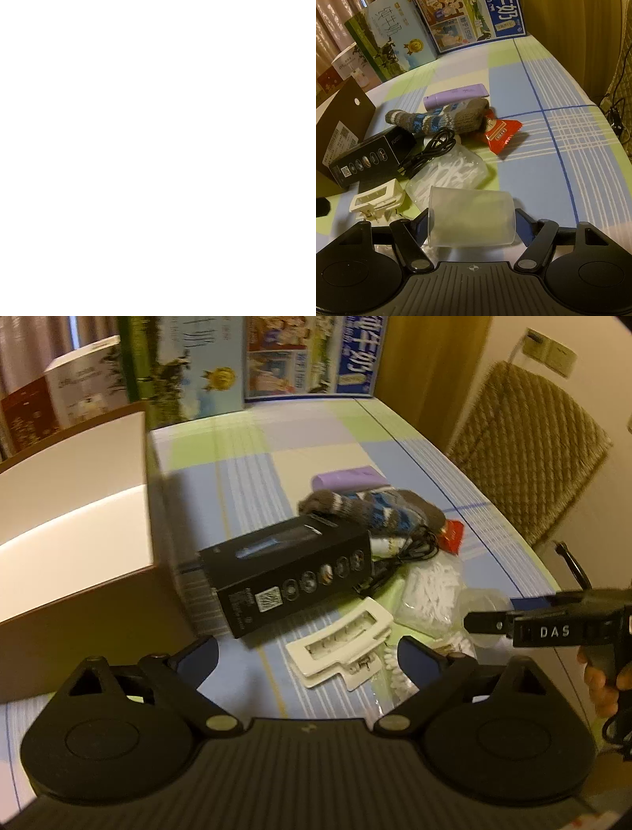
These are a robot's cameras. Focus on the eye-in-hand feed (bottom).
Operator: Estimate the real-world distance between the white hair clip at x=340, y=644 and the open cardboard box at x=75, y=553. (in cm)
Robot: 30.5 cm
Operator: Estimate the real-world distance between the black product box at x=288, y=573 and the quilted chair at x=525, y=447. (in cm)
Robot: 79.5 cm
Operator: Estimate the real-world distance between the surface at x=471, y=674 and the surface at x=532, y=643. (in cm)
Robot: 11.2 cm
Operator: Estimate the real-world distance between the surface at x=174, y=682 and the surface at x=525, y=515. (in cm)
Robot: 87.8 cm
